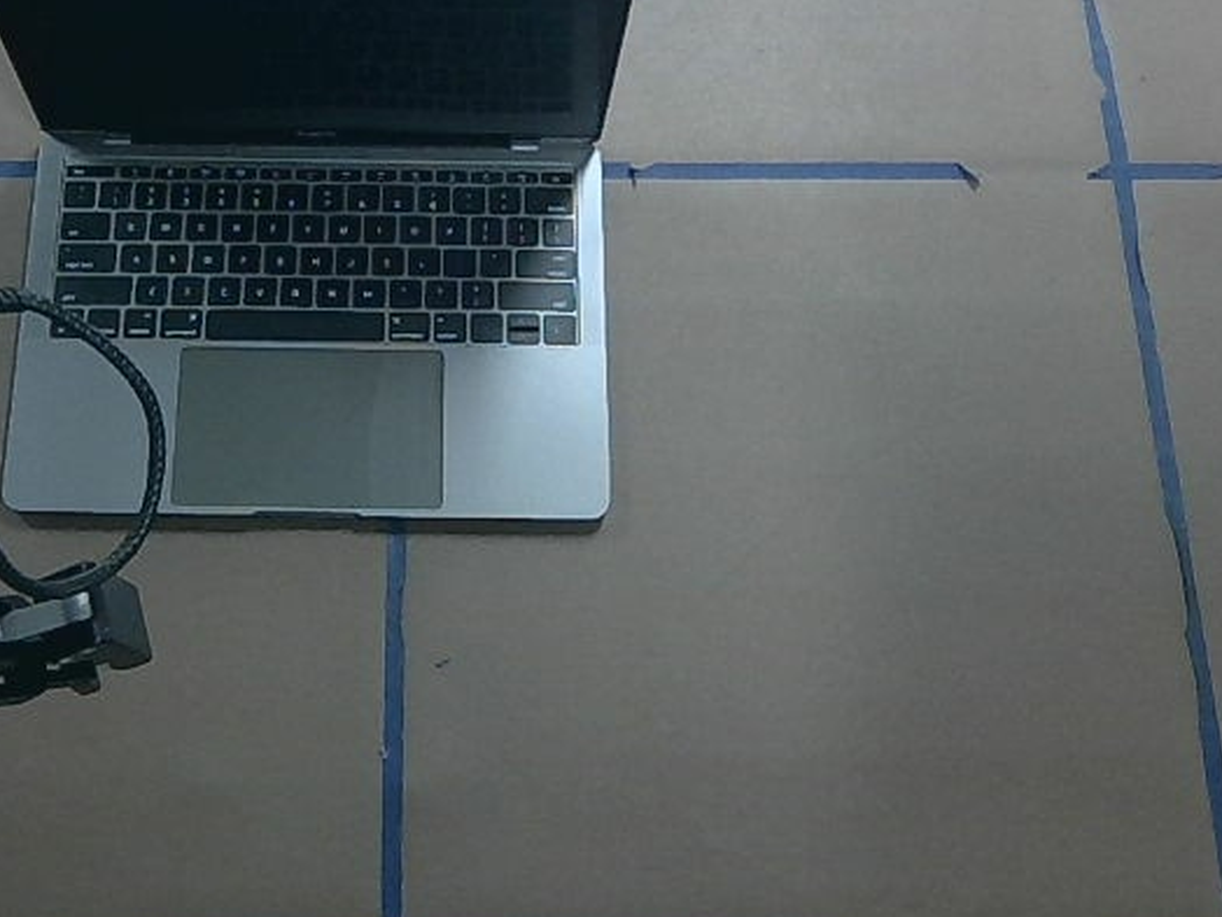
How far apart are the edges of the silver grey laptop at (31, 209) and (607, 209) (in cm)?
31.3
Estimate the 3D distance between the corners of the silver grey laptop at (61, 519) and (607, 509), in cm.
27.6
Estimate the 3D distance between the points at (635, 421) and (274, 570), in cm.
20.2
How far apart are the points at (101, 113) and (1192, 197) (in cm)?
60.1
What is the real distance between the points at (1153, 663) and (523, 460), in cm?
32.5
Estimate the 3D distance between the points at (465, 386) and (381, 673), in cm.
15.2
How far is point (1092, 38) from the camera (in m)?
0.933
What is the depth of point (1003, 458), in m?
0.843
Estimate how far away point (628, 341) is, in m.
0.866
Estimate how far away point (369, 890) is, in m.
0.764
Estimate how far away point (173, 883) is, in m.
0.765
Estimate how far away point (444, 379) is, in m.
0.850
